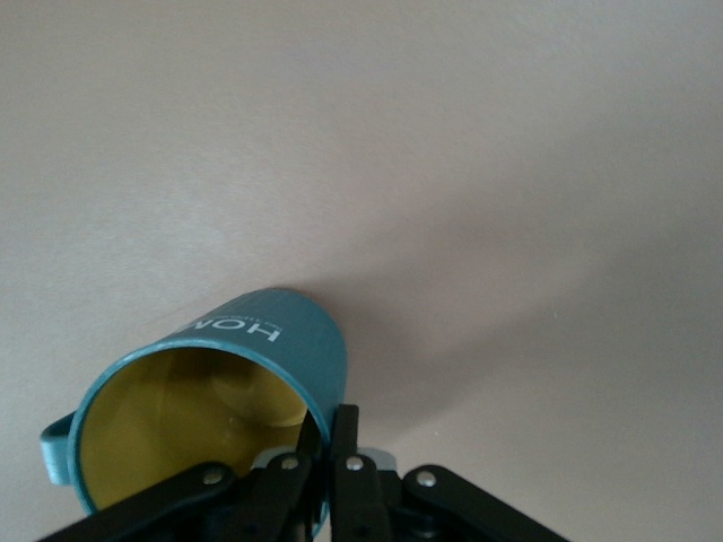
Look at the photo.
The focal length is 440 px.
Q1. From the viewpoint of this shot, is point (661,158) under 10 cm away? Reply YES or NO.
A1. NO

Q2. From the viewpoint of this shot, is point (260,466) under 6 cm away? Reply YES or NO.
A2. NO

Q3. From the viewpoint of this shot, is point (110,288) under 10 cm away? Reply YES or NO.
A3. NO

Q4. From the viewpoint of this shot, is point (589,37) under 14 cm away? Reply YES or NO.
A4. NO

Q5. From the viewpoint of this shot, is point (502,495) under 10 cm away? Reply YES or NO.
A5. NO

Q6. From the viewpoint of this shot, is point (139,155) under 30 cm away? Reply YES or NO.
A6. YES

